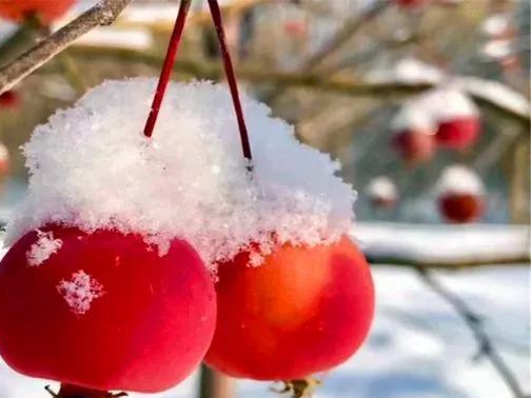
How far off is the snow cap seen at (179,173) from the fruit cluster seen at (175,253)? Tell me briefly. The distance is about 12 millimeters.
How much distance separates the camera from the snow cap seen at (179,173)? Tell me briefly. Somewhere near 142 millimeters.
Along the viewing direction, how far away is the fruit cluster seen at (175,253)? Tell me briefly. The camera is 133 millimeters from the fruit cluster seen at (175,253).
